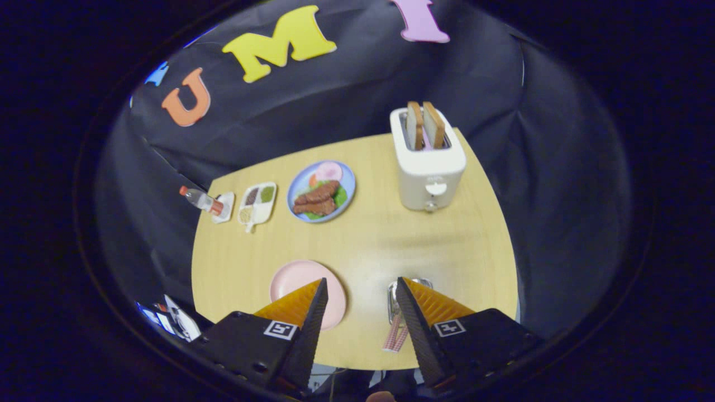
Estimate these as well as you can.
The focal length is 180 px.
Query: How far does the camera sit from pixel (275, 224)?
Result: approx. 0.476 m
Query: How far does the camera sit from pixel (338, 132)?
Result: approx. 0.647 m
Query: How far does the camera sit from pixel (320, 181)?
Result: approx. 0.494 m
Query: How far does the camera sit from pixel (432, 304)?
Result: approx. 0.093 m
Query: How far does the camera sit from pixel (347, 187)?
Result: approx. 0.478 m
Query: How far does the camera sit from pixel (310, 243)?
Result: approx. 0.429 m
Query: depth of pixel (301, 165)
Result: approx. 0.568 m
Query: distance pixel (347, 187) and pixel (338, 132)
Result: approx. 0.325 m
